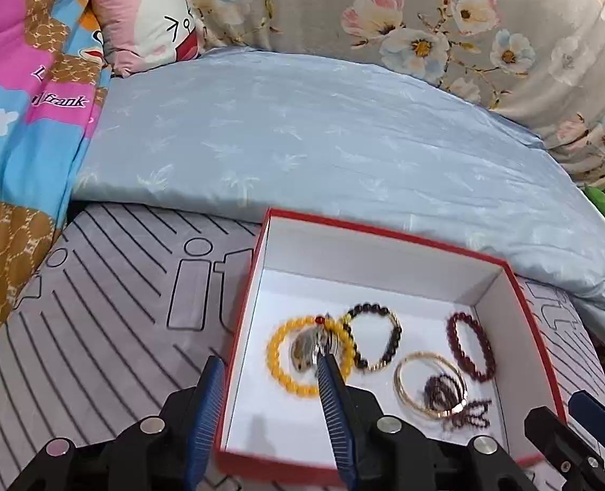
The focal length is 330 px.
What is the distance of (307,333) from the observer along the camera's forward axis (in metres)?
0.230

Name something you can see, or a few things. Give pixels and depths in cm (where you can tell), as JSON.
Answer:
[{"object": "red bead bracelet", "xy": [472, 352]}, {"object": "striped grey mat", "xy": [99, 348], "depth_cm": 19.5}, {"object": "yellow bead bracelet", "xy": [280, 358]}, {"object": "light blue quilt", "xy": [323, 144], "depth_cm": 43.4}, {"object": "dark bead bracelet", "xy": [382, 339]}, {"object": "gold bangle", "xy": [416, 392]}]

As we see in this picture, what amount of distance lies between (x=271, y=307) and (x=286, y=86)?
55.3 cm

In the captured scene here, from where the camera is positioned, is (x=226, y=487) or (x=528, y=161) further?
(x=528, y=161)

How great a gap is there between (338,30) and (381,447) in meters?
1.061

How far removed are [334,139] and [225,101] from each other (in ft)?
0.667

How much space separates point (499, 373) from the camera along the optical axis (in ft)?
0.779

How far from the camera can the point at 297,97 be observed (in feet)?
1.948

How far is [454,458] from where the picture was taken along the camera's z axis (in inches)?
2.55

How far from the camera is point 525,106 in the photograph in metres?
0.878

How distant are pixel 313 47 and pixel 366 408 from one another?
105.6cm

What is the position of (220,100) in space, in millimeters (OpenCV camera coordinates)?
(-133, -250, 509)

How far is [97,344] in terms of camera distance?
0.196m

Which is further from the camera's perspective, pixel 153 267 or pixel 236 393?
pixel 153 267

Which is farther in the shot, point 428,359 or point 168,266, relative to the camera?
point 168,266

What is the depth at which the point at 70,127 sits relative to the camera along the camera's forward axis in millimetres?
317

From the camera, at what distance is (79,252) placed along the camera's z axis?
0.259 m

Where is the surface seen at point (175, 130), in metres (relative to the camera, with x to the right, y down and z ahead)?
(-0.165, -0.158, 0.395)
